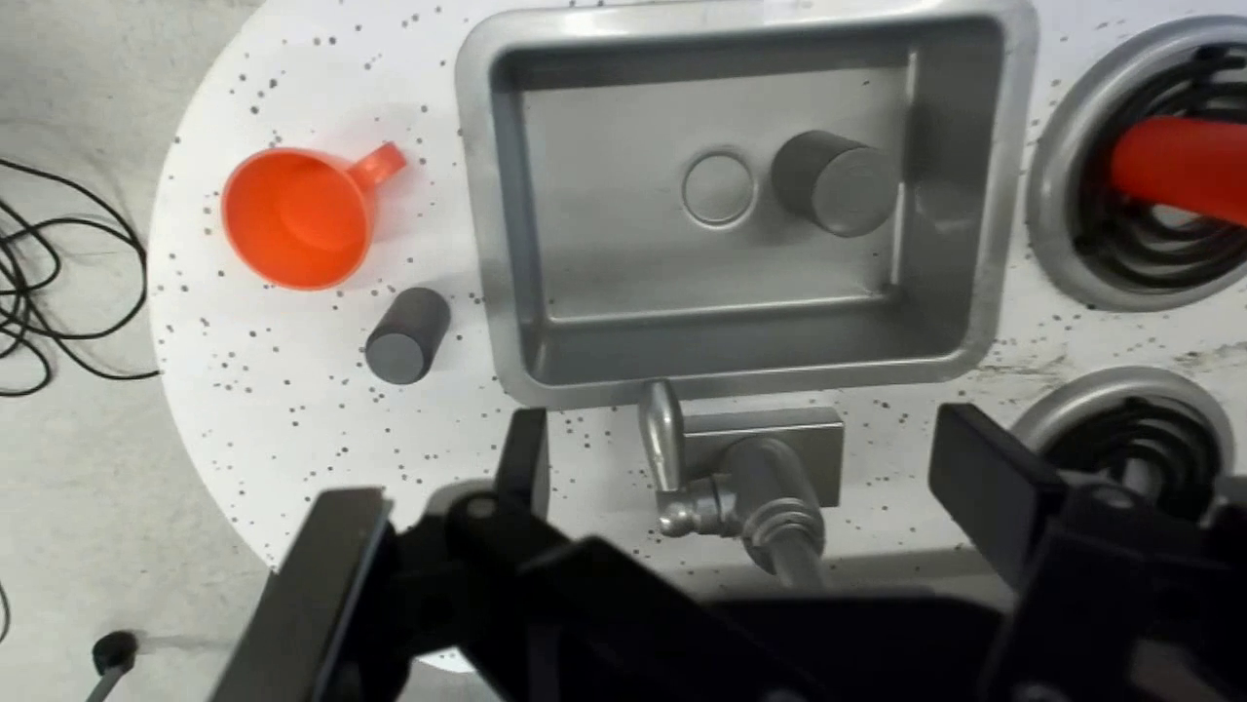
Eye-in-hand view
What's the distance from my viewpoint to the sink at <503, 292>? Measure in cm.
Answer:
33.9 centimeters
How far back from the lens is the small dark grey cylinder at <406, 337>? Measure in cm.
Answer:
28.9 centimeters
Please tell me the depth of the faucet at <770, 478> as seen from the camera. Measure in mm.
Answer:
324 millimeters
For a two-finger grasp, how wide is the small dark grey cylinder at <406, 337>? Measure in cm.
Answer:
2.5 centimeters
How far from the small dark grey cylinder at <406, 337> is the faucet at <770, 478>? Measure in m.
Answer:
0.170 meters
